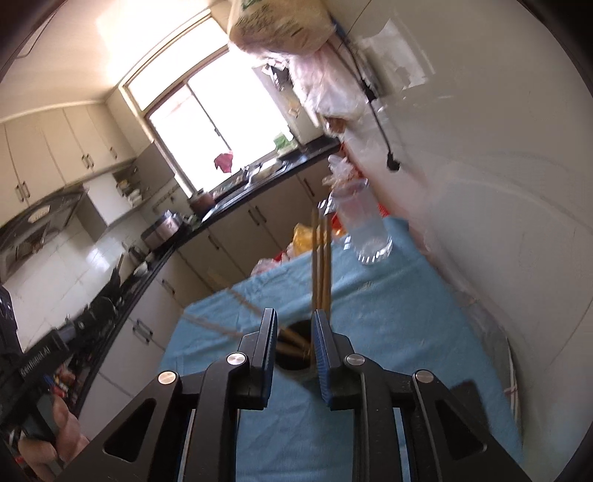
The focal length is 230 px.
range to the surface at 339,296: 42 cm
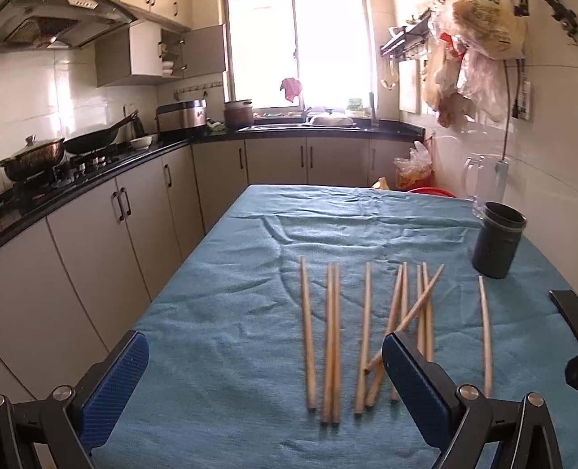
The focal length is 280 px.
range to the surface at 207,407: 19 cm
